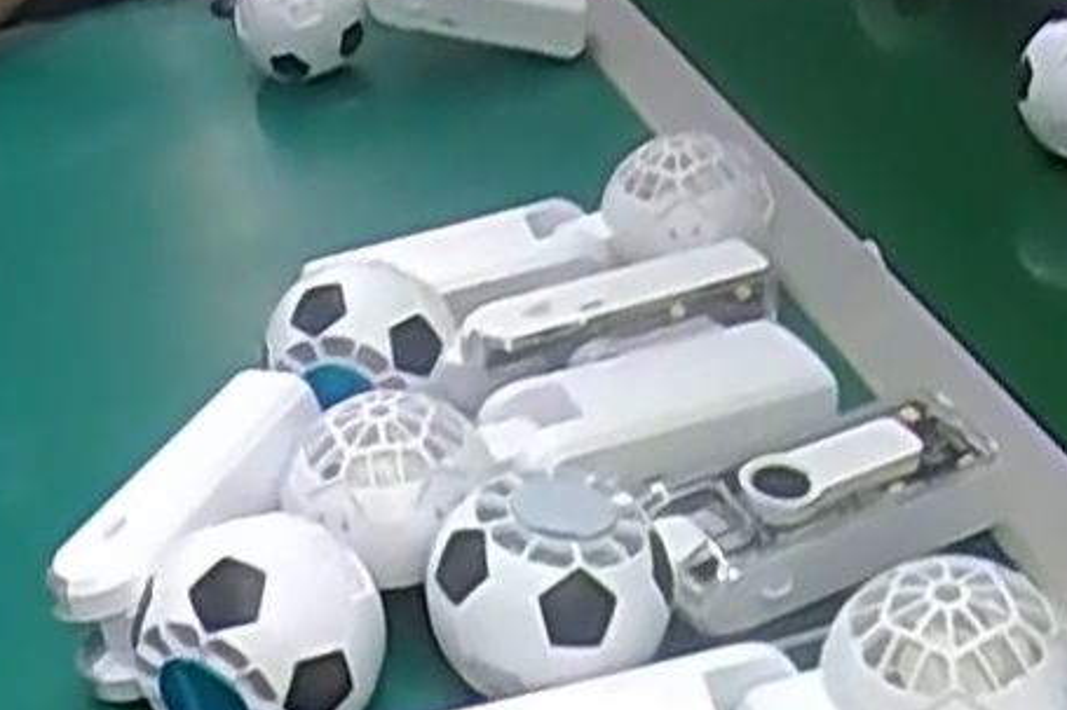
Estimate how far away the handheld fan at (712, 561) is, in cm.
45.7
